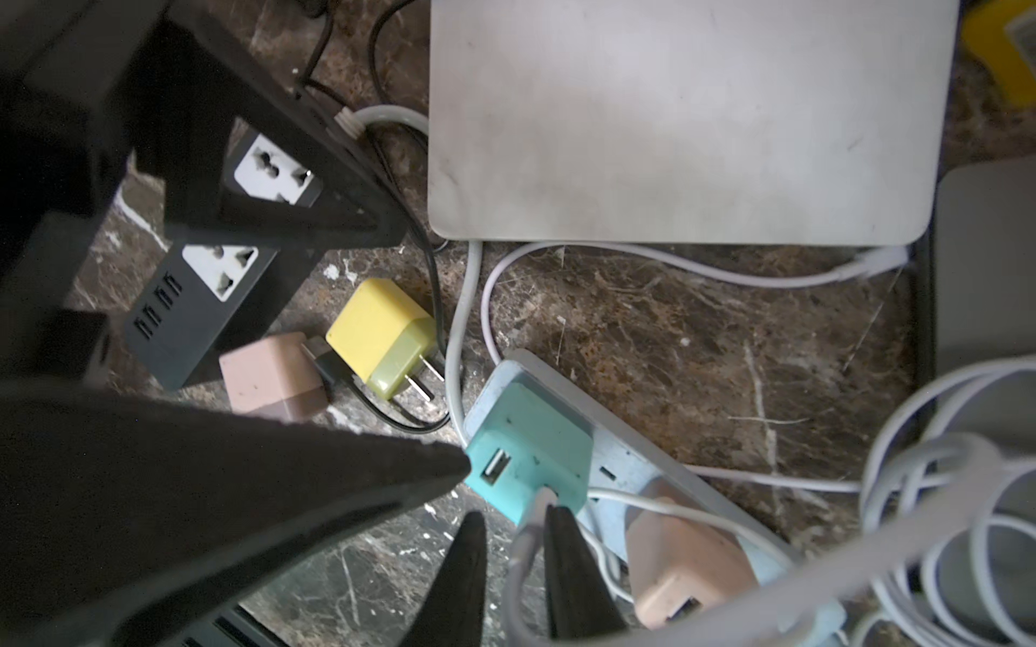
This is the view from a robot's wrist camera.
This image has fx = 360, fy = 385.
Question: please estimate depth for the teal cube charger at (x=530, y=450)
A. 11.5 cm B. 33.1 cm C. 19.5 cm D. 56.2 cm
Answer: A

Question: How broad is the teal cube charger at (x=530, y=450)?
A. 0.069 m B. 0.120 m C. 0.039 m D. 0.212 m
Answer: C

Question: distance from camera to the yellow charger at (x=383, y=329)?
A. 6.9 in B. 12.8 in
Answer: A

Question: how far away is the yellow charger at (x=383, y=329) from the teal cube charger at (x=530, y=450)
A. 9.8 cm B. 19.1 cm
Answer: A

